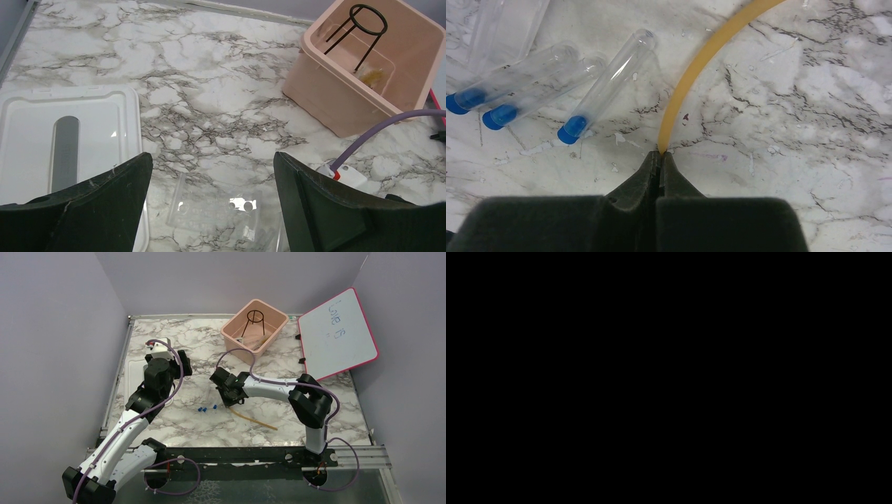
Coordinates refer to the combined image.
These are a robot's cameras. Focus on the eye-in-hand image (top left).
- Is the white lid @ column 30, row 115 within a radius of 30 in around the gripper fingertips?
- Yes
